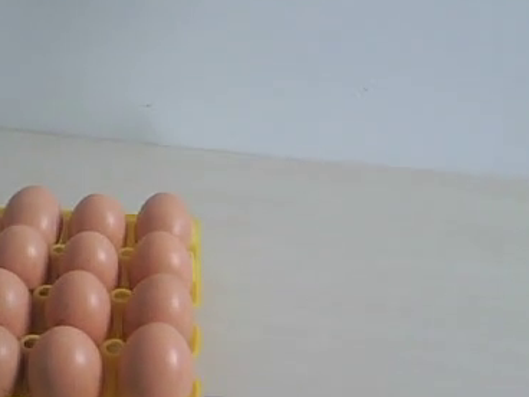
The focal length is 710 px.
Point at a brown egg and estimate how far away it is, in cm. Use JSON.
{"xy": [157, 361], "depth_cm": 38.2}
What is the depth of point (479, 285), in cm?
56.3
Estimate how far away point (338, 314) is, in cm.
52.6
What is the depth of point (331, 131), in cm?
72.0
